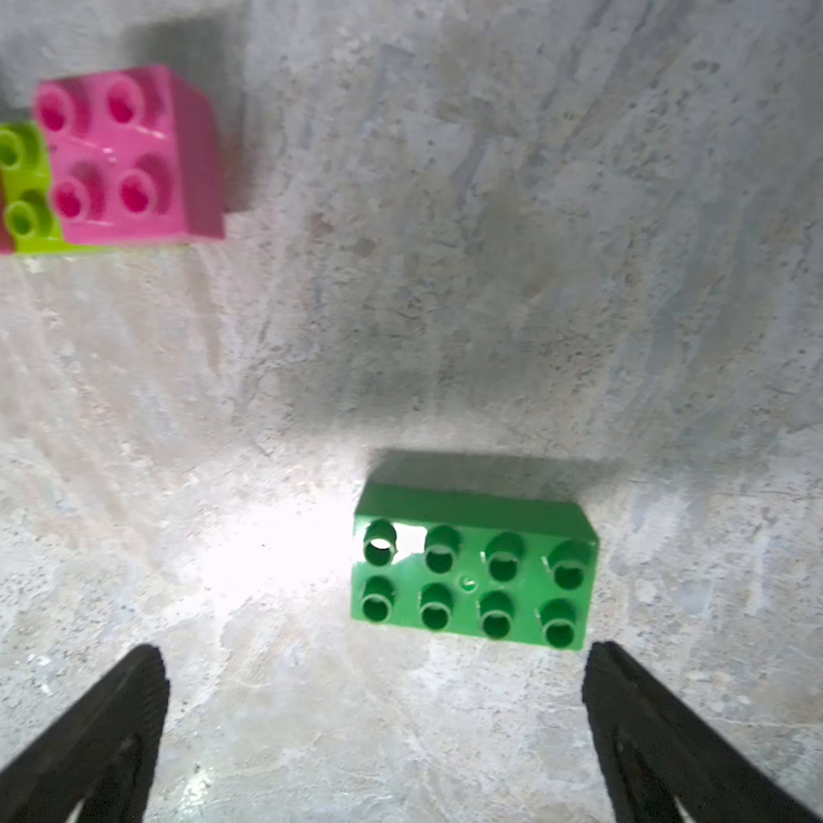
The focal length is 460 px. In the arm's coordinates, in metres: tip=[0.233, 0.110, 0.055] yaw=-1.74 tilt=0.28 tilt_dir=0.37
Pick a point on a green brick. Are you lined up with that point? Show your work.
Green brick: at (481, 567)
Going straight down, the gripper lands at: (387, 576)
Offset right in the image ~ 0.025 m
Offset up in the image ~ 0.004 m
Image right, in the arm's axes = (cos(yaw), sin(yaw)) = (cos(-1.74), sin(-1.74)) = (-0.168, -0.986)
Image up, in the arm's axes = (-sin(yaw), cos(yaw)) = (0.986, -0.168)
Move = offset right * image right + offset up * image up = 0.025 * (-0.168, -0.986) + 0.004 * (0.986, -0.168) = (0.000, -0.025) m
New position = tip + move = (0.233, 0.110) + (0.000, -0.025) = (0.233, 0.085) m
Length of the move = sqrt(0.000**2 + (-0.025)**2) = 0.025 m
Lined up (within 0.02 m)? 0.025 >= 0.02, so no
